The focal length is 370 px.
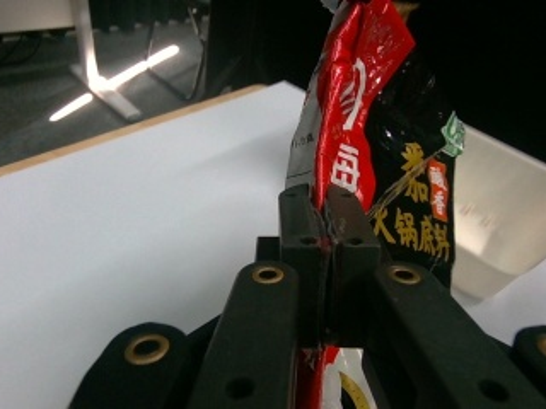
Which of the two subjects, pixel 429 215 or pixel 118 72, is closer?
pixel 429 215

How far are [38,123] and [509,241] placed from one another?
62.72 inches

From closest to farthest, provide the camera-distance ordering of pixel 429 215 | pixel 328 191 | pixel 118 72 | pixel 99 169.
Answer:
1. pixel 328 191
2. pixel 429 215
3. pixel 99 169
4. pixel 118 72

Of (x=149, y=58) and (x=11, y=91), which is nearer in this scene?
(x=11, y=91)

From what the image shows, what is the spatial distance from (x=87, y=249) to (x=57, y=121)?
1402 millimetres

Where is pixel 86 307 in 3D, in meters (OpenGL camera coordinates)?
(-0.133, -0.073, -0.264)

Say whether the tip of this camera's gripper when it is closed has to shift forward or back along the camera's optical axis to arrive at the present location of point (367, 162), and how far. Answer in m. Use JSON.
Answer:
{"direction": "forward", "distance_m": 0.022}

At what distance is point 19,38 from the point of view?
6.088ft

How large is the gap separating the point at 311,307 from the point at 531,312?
0.361 meters

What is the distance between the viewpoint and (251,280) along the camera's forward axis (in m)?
0.072

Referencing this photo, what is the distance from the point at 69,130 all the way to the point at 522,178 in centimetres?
151.3

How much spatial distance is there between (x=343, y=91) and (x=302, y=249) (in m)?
0.070

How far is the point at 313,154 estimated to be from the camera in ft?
0.375

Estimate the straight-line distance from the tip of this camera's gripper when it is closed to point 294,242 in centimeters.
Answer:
3.4

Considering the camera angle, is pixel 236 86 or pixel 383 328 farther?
pixel 236 86

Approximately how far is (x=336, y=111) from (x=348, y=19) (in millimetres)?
32

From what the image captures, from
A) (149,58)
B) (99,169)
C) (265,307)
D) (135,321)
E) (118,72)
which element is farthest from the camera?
(149,58)

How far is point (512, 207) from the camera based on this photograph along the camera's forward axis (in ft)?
1.268

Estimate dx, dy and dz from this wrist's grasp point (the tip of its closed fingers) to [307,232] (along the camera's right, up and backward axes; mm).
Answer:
(-4, 1, 29)

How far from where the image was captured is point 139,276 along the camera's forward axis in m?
0.291

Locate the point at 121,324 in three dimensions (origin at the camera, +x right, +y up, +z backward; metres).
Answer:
(-0.106, -0.084, -0.261)

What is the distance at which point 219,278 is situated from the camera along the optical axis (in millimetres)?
304

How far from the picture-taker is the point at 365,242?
7.8 cm

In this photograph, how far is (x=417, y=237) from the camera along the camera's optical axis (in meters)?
0.153

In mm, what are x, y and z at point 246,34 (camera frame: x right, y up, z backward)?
(-100, 643, -1402)

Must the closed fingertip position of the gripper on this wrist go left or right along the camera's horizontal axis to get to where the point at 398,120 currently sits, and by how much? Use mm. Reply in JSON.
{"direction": "right", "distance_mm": 38}

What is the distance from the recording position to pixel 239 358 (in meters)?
0.053
